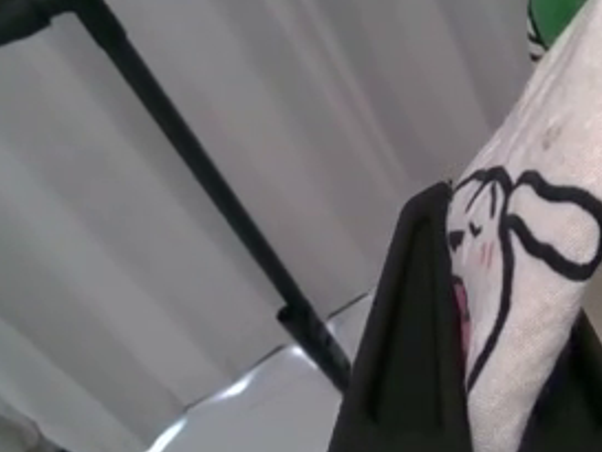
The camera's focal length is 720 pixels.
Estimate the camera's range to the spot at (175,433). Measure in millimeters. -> It's about 1803 millimeters away.
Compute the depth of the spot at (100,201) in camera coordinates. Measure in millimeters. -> Its depth is about 1463 millimeters.
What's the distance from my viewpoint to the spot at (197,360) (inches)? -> I'd say 68.6 inches.
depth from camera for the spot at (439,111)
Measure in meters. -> Roughly 1.576 meters from the viewpoint.
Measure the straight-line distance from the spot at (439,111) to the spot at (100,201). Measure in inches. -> 28.8 inches or so.
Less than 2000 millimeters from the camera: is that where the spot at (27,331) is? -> Yes.
